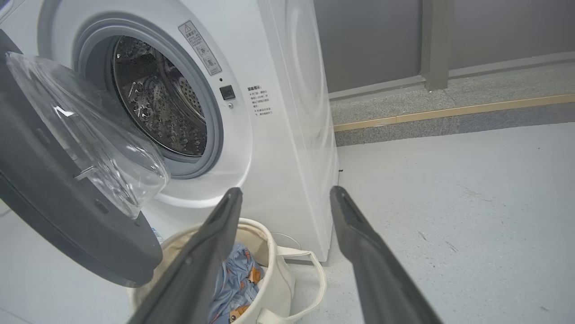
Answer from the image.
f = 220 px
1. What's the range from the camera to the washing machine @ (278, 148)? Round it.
About 39 centimeters.
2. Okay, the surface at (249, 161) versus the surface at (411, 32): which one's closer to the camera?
The surface at (249, 161), I think.
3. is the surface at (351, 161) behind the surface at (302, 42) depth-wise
yes
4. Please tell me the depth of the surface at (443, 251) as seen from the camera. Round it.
Close to 54 centimeters.
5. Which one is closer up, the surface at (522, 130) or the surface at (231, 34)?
It's the surface at (231, 34).
